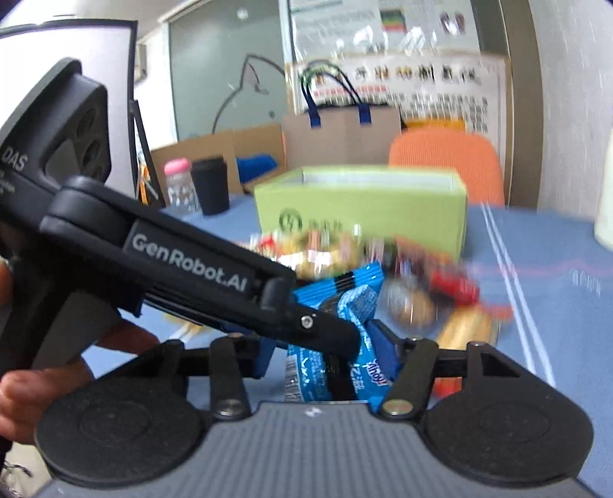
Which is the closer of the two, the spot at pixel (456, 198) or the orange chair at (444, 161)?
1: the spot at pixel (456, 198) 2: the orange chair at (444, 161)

1

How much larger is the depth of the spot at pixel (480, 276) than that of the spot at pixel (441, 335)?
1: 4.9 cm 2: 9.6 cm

2

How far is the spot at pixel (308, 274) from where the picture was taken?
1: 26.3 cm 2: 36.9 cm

1

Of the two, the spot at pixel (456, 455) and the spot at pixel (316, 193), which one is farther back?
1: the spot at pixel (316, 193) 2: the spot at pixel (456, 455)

1

